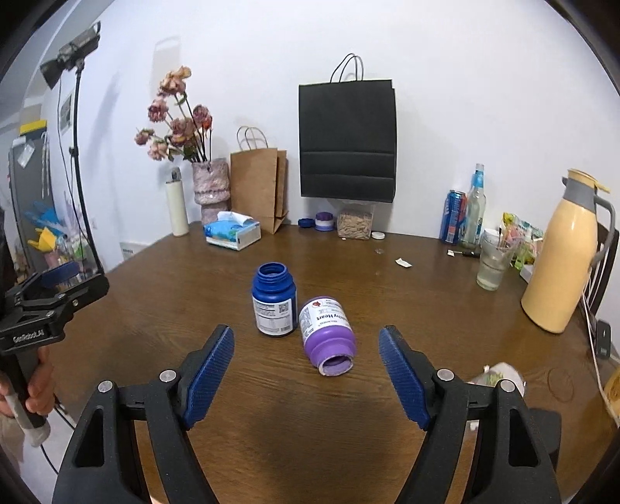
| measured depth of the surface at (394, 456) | 17 cm |
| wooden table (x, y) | (388, 302) |
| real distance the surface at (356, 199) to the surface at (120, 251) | 150 cm |
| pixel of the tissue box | (233, 233) |
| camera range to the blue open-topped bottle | 30 cm |
